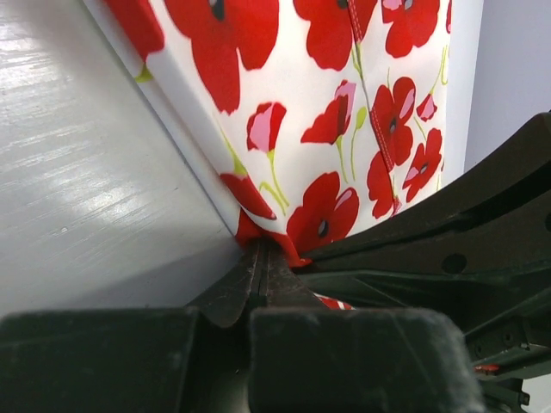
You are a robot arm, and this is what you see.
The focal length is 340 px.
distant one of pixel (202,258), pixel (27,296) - Pixel (202,258)
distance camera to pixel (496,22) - 50cm
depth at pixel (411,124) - 24cm
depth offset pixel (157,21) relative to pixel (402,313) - 5cm
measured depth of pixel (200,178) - 12cm
